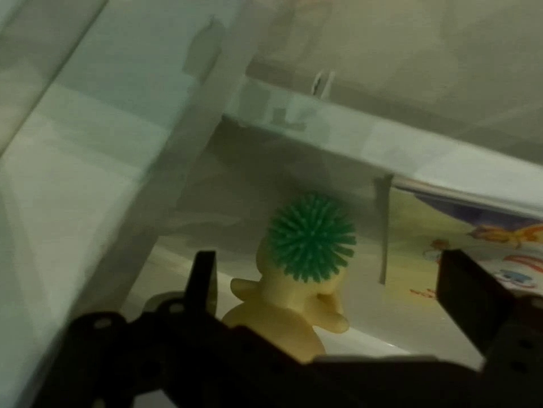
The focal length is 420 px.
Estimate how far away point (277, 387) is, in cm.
7.9
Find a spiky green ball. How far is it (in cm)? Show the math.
Location: (311, 238)
Edges: (275, 263), (345, 216)
Span in the image = √((345 − 275)² + (263 − 216)²) = 84 px
Actual span ≈ 3.8 cm
Distance = focal length × actual span / span in the image = 420 × 3.8 / 84 = 19.0 cm
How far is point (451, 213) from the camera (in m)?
0.156
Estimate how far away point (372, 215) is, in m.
0.190
